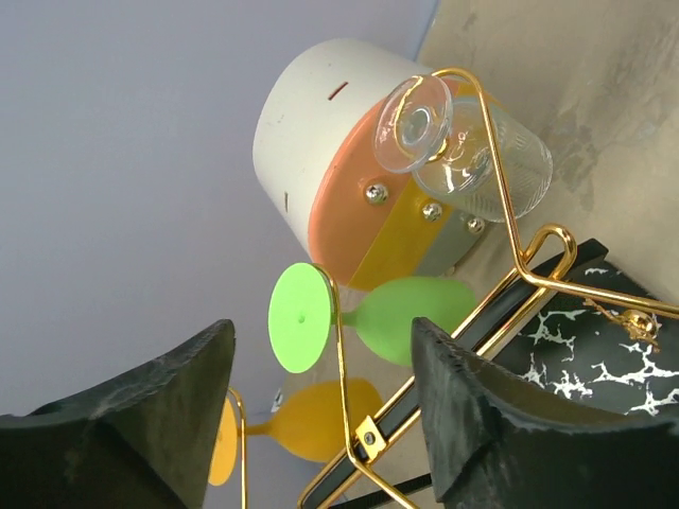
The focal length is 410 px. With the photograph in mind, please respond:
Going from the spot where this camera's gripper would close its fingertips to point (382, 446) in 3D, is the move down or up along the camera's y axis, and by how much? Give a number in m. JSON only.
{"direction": "down", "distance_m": 0.080}

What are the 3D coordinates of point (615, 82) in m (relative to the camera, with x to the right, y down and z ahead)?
(0.274, -0.178, 0.413)

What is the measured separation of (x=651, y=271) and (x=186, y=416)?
0.42m

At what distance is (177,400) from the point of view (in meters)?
0.09

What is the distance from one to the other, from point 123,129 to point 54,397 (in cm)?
39.1

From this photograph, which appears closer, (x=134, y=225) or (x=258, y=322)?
(x=134, y=225)

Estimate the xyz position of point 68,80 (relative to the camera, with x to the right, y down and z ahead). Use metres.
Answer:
(-0.296, -0.191, 0.437)

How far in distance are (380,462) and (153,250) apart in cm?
44.1

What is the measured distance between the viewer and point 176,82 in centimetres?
49.1

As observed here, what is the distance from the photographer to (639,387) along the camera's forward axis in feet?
1.17

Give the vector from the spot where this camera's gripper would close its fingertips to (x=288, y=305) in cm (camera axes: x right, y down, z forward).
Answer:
(-3.2, 0.9, 14.8)

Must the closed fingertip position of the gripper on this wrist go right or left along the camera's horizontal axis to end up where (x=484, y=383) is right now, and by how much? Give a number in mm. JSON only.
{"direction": "right", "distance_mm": 37}

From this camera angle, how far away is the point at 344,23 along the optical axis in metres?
0.57

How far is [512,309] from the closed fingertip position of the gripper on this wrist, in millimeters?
91

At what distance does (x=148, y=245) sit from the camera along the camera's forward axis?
55.8cm

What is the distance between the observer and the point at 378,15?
589mm

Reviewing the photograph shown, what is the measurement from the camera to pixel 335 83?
36.9 centimetres

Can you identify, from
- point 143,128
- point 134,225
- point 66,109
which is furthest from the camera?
point 134,225

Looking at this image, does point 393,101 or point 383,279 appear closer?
point 393,101

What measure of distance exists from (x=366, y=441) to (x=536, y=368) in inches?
10.45

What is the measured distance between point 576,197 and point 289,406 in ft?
1.19

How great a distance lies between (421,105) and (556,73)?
327 millimetres

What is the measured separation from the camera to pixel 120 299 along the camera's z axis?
1.869 feet

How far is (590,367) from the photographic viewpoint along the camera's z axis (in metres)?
0.39

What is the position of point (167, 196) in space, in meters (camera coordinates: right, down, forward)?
(-0.235, -0.081, 0.544)

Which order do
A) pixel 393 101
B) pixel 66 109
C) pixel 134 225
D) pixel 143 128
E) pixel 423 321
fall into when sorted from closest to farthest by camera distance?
1. pixel 423 321
2. pixel 393 101
3. pixel 66 109
4. pixel 143 128
5. pixel 134 225

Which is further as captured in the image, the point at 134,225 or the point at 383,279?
the point at 134,225
